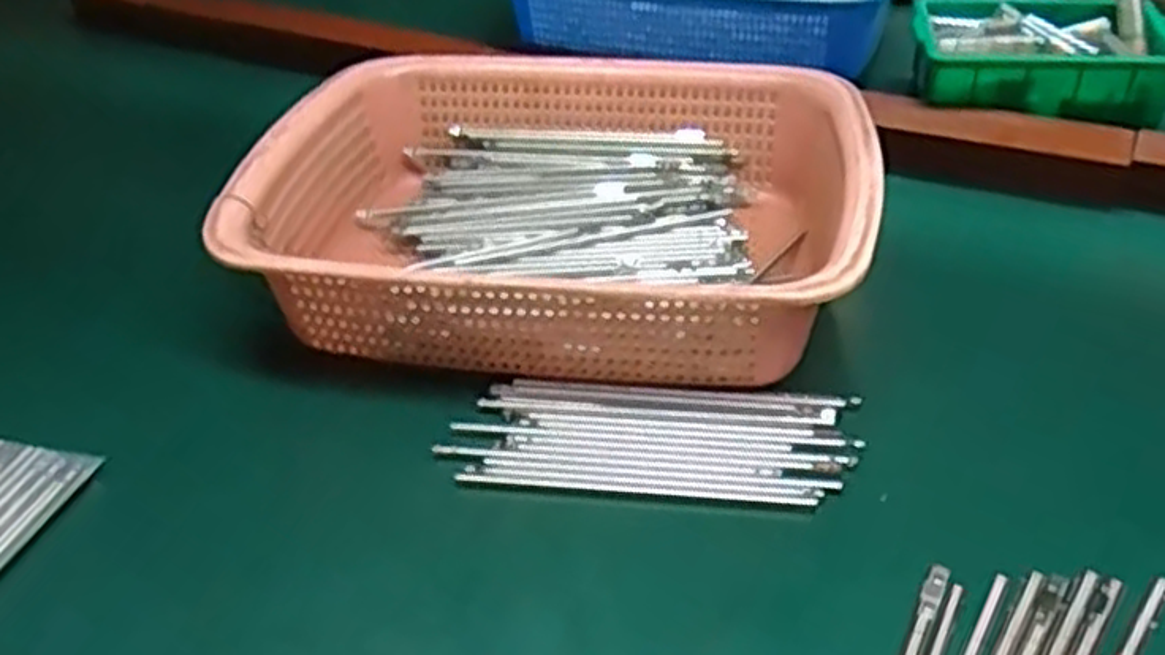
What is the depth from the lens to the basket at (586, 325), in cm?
53.2
